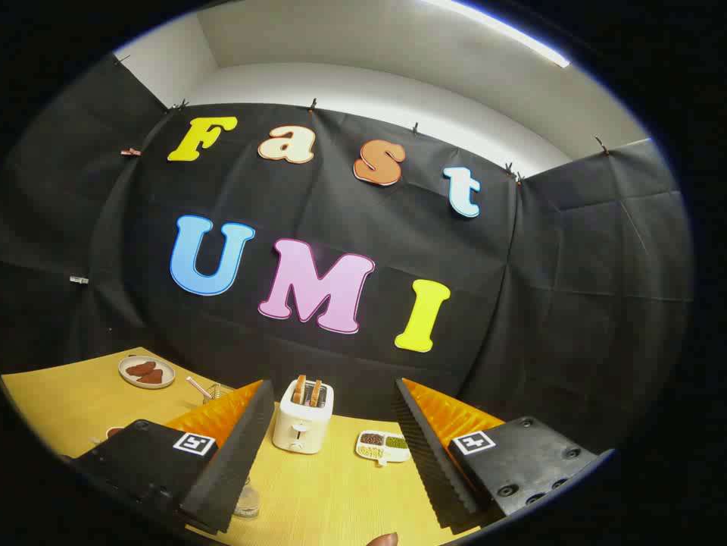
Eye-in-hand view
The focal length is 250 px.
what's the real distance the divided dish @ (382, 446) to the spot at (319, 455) 0.185 m.
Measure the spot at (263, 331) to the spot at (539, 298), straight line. 1.030 m.
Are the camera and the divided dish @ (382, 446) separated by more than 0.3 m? Yes.
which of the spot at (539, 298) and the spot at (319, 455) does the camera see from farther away The spot at (539, 298).
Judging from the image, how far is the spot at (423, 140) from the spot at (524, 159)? 0.703 m.
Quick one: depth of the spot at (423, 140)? 0.955 m.
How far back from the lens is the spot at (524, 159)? 1.087 m.
